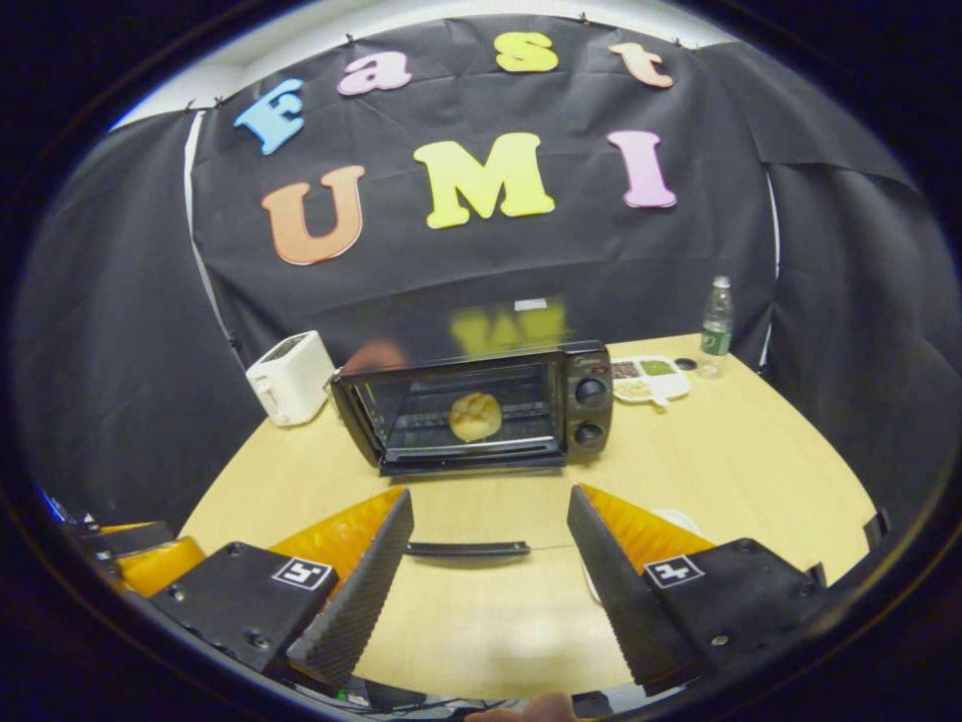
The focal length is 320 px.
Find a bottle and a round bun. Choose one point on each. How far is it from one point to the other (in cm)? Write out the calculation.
Bottle: at (718, 314), depth ≈ 48.3 cm
Round bun: at (473, 412), depth ≈ 45.8 cm
Offset in the image plane ≈ 49.6 cm
Depth offset = 48.3 - 45.8 = 2.5 cm
Total distance = √(offset in the image plane² + depth offset²) = √(49.6² + 2.5²) = 49.7 cm
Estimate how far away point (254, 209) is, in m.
0.63
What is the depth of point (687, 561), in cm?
6.4
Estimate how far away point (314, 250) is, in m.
0.74
